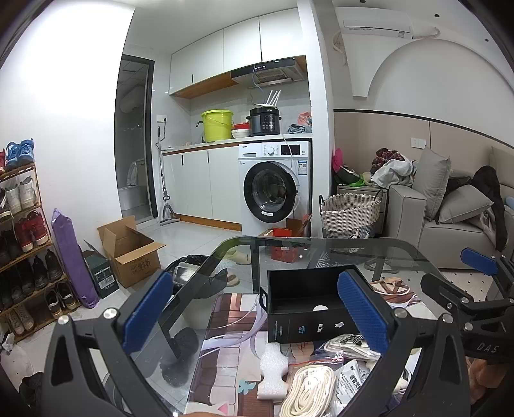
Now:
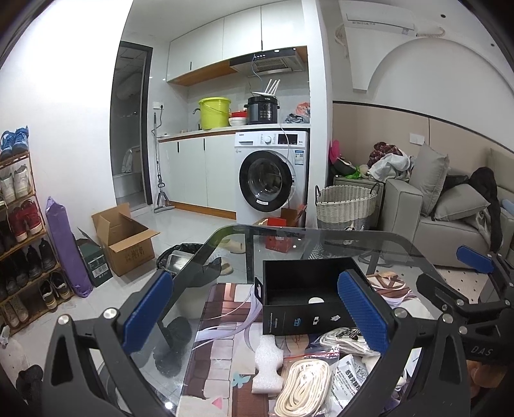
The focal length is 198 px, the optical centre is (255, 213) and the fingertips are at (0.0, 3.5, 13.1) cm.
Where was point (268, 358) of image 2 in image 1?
[273, 365]
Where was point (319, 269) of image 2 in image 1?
[323, 277]
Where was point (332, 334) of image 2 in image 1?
[336, 340]
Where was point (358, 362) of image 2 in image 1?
[362, 367]
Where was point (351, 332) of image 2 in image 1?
[355, 338]
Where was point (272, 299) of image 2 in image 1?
[278, 308]
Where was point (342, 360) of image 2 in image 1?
[346, 366]
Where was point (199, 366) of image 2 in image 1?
[205, 373]
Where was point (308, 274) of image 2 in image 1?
[313, 282]
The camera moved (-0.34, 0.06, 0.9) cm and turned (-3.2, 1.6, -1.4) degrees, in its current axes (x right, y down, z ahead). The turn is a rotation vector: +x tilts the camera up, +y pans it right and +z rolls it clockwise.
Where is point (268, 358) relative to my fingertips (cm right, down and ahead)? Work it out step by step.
Same point in image 1: (273, 365)
Lens distortion: too large to triangulate
Depth ~ 21.9 cm
Right of the camera ~ 1.8 cm
Down from the camera ~ 20.2 cm
Offset = (right, down, depth) - fingertips = (1.8, 20.2, 21.9) - (0.0, 3.5, 13.1) = (1.8, 16.7, 8.8) cm
Is that point where the fingertips would close? no
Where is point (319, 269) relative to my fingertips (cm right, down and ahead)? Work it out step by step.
Same point in image 1: (323, 277)
Lens distortion: small
Without the rotation = (323, 277) rotated by (3.2, -1.6, 1.4) degrees = (314, 266)
Disparity in x = 314 - 319 = -5 px, too small to triangulate
Depth ~ 34.5 cm
Right of the camera ~ 11.9 cm
Down from the camera ~ 10.4 cm
Offset = (right, down, depth) - fingertips = (11.9, 10.4, 34.5) - (0.0, 3.5, 13.1) = (11.9, 6.9, 21.4) cm
Is that point where the fingertips would close? no
